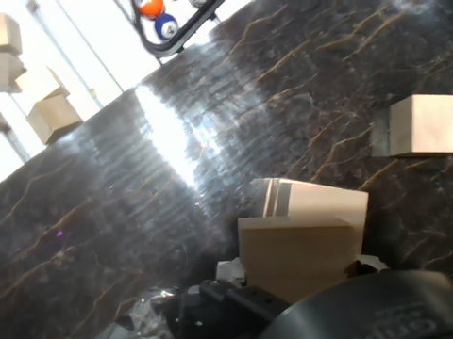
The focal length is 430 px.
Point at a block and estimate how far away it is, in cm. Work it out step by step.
Position in the image: (427, 117)
Edges: (428, 95), (428, 154)
Size in pixels = 154 - 95 = 59 px
Real size ≈ 5.2 cm
Depth = focal length * real size / size in pixels = 430 * 5.2 / 59 = 37.9 cm
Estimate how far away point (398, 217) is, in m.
0.42
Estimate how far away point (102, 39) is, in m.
0.42
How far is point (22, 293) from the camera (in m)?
0.41
